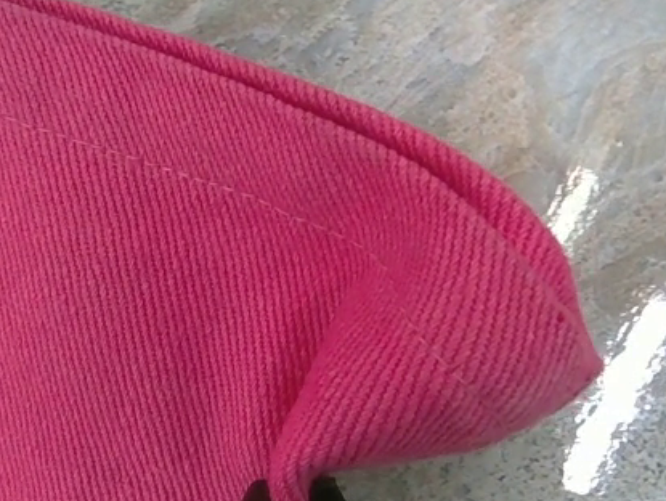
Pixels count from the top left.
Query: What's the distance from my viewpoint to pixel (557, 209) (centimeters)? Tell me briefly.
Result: 9.3cm from the camera.
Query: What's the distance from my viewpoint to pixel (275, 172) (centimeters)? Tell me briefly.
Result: 9.6cm from the camera.
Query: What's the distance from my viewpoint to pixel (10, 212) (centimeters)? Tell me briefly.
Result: 10.2cm from the camera.
